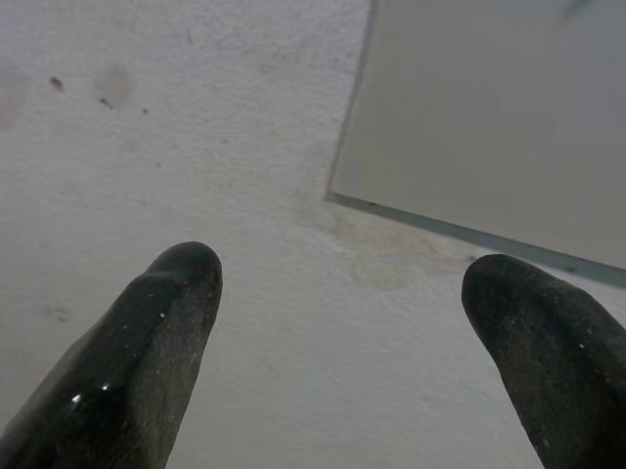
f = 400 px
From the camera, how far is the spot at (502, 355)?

Approximately 8.7 centimetres.

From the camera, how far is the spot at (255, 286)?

Approximately 27.7 centimetres.

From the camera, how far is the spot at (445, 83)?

Approximately 20.3 centimetres.

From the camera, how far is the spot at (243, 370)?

Approximately 30.9 centimetres.

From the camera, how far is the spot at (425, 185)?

Approximately 22.4 centimetres.

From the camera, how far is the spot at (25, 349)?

Approximately 35.4 centimetres.

